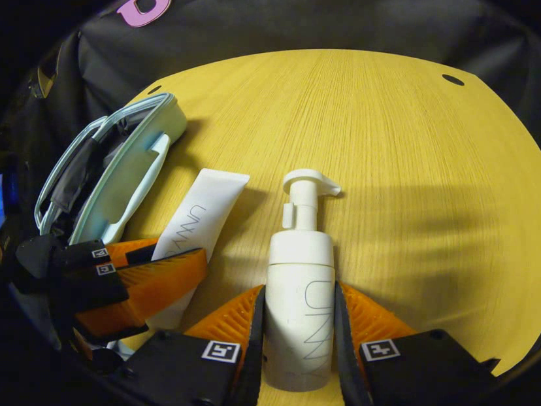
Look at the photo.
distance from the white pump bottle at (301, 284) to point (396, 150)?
18.5cm
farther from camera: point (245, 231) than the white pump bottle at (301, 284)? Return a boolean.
True
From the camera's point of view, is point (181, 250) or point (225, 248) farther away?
Point (225, 248)
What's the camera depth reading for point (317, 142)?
22.7cm
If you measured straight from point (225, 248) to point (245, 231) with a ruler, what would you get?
2.6cm
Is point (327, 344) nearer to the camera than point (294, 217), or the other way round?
Point (327, 344)
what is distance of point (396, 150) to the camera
19.2cm
